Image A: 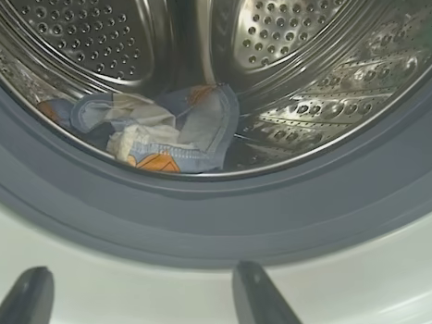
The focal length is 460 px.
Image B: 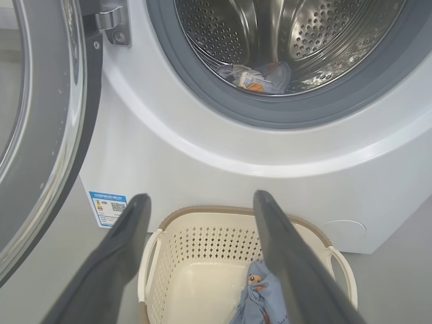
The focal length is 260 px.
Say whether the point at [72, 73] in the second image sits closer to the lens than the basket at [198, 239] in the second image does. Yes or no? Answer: yes
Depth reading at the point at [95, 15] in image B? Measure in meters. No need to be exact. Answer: 0.24 m
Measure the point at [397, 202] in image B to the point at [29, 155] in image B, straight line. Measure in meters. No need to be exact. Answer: 0.51 m
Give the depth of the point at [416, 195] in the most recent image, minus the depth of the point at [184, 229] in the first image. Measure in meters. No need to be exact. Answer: 0.17 m
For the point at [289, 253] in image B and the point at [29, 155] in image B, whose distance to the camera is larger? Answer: the point at [29, 155] in image B
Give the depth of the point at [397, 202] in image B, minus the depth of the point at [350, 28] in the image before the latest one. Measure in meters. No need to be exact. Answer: -0.10 m
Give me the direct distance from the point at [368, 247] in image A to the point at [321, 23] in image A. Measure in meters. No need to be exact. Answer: 0.34 m
